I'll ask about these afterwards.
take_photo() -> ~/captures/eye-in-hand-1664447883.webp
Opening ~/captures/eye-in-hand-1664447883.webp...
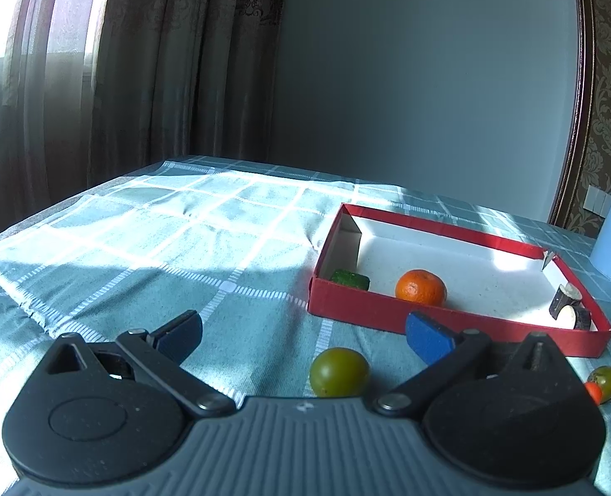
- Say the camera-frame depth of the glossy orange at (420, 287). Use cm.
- 23.5 cm
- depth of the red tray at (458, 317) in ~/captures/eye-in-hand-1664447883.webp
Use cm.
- 20.6 cm
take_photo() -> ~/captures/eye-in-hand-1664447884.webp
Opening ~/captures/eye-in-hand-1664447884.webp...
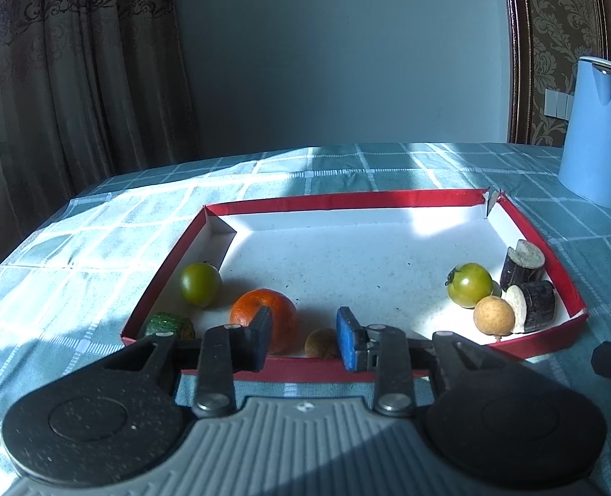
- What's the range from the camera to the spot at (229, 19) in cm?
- 92.2 cm
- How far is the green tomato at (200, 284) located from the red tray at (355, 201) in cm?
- 17.3 cm
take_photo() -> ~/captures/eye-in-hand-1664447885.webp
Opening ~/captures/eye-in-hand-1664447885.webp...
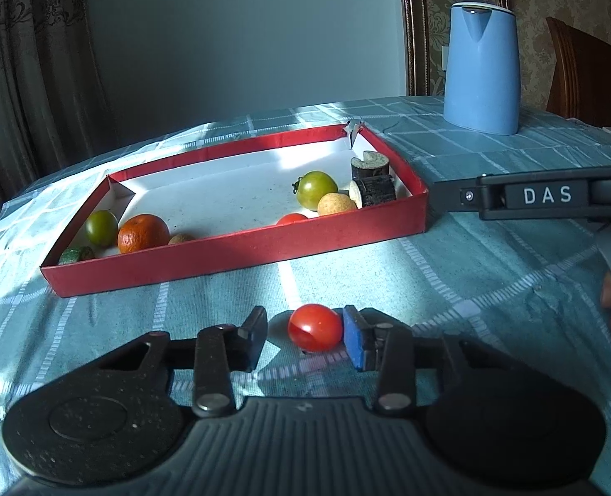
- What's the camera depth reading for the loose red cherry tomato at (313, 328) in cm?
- 14.7 cm
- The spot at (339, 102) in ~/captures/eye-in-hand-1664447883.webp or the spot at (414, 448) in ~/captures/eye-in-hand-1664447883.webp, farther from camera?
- the spot at (339, 102) in ~/captures/eye-in-hand-1664447883.webp
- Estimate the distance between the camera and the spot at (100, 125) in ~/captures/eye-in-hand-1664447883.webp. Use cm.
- 66.4 cm
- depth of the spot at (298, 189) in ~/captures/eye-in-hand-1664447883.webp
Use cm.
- 51.5 cm
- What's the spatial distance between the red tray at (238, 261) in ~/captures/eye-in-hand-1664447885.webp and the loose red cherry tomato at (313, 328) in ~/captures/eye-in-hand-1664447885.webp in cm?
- 8.6 cm
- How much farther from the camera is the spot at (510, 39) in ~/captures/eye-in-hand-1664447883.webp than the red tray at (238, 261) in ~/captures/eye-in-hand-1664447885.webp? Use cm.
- 55.9 cm
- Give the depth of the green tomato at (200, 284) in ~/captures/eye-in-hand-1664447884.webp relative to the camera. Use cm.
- 22.2 cm
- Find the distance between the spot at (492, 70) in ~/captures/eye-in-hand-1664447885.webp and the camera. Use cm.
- 37.1 cm
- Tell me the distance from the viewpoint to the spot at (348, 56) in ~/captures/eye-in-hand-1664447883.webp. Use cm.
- 107.2 cm
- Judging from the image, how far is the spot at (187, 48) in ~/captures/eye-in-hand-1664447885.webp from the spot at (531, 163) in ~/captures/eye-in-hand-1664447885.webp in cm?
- 115.9 cm
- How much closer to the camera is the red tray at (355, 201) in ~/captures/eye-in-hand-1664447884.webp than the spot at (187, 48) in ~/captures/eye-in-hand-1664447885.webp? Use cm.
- 62.2 cm
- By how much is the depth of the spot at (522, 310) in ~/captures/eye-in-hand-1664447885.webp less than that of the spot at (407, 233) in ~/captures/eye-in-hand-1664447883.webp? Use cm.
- 23.3 cm
